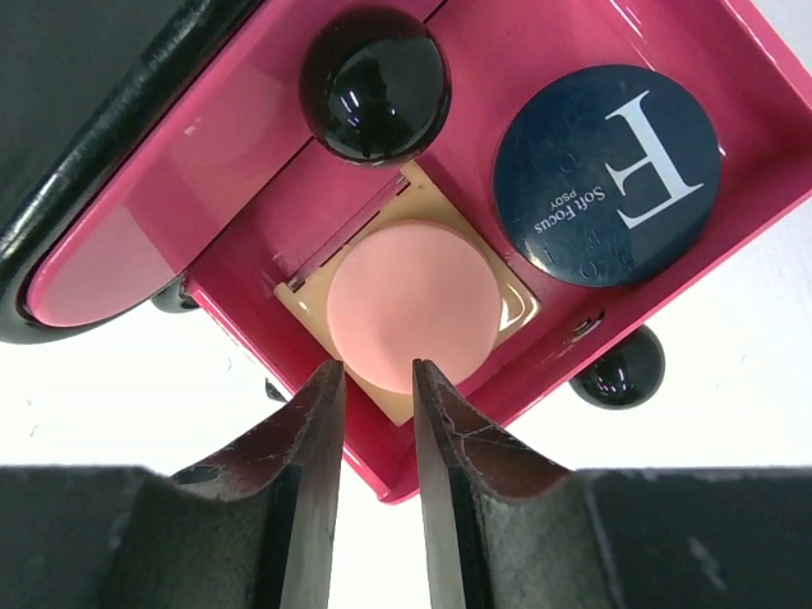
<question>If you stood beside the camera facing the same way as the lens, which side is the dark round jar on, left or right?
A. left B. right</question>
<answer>B</answer>
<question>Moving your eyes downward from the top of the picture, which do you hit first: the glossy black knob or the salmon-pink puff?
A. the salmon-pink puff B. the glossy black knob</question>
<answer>B</answer>
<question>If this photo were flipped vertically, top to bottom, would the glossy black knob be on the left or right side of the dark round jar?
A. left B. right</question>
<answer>A</answer>
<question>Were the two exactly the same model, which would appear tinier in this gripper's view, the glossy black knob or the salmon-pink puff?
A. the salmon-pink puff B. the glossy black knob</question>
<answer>A</answer>
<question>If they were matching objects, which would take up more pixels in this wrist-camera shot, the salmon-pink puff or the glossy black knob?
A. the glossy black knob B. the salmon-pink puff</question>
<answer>A</answer>
